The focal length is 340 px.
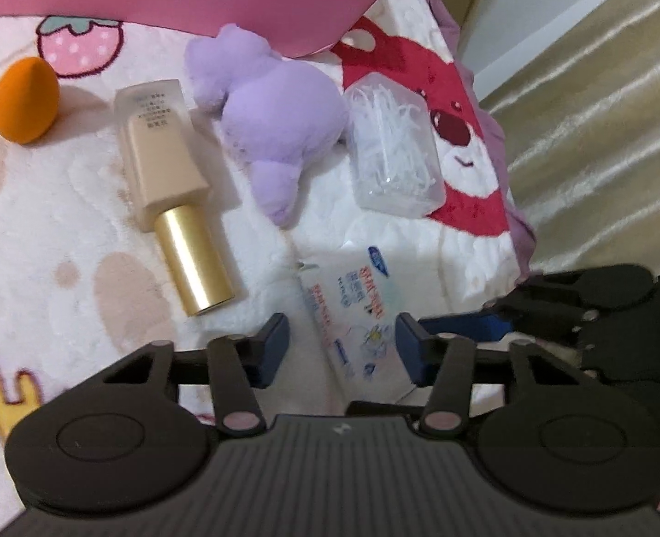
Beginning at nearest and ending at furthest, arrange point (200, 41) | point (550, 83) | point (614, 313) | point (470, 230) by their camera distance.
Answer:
1. point (614, 313)
2. point (200, 41)
3. point (470, 230)
4. point (550, 83)

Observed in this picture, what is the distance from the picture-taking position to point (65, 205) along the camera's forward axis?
120 millimetres

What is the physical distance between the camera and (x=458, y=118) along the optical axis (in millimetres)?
289

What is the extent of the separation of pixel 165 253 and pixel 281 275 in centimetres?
6.0

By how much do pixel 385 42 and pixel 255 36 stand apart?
16.0 cm

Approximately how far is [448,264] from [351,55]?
7.20 inches

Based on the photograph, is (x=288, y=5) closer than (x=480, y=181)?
Yes

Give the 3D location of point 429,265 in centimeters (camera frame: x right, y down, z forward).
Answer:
(6.9, -0.1, 23.2)

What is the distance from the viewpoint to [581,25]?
14.84 inches

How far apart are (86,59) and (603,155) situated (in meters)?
0.70

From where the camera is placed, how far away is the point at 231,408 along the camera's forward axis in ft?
0.22

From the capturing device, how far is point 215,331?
149 millimetres

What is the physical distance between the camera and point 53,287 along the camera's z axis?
0.11 meters

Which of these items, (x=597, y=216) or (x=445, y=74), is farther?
(x=597, y=216)

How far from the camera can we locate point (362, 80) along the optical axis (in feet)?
0.68

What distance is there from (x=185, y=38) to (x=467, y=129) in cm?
25.5

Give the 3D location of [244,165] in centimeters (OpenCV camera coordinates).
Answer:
(-4.6, -5.4, 17.4)

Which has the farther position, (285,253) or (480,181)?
(480,181)

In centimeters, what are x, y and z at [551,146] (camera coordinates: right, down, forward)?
(42.0, -22.5, 52.8)

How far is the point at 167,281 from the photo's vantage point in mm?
141

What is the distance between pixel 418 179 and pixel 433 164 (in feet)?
0.07

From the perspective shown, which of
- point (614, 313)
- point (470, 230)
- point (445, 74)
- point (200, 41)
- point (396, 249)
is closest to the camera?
point (614, 313)

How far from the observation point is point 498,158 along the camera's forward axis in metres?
0.32
